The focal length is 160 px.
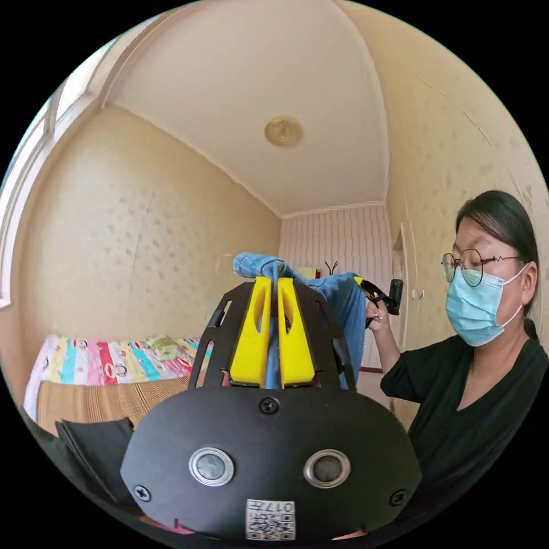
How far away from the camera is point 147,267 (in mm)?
2080

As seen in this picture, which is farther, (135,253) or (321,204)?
(321,204)

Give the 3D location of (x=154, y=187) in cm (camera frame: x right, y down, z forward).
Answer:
(-211.2, -158.5, 200.8)

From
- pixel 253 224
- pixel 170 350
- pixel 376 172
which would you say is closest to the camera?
pixel 170 350

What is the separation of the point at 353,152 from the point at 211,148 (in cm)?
288.1

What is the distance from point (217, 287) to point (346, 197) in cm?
407.6

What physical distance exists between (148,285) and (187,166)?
7.916ft

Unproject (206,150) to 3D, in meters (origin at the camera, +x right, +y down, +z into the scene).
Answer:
(-1.512, -2.737, 2.551)

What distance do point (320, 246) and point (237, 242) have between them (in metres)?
2.385

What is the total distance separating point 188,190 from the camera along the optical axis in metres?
2.586

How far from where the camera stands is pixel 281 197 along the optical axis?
428.9 centimetres

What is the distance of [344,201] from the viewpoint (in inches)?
159.74

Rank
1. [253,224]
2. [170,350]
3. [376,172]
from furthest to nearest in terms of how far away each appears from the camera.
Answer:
[253,224] > [376,172] > [170,350]

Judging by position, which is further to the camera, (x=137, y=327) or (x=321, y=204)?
(x=321, y=204)

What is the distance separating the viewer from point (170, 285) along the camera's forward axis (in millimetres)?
2426

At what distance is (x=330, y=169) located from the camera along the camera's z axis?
297.6 centimetres

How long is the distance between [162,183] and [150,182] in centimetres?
24.7

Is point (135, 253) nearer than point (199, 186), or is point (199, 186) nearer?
point (135, 253)

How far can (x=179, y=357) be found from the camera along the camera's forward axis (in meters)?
1.838

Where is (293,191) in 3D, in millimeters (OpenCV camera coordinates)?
(432, -2396, 3982)

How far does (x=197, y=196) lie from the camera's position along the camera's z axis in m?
2.776

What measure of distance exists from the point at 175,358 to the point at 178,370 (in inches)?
12.87

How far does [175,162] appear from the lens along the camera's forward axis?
2.219 m
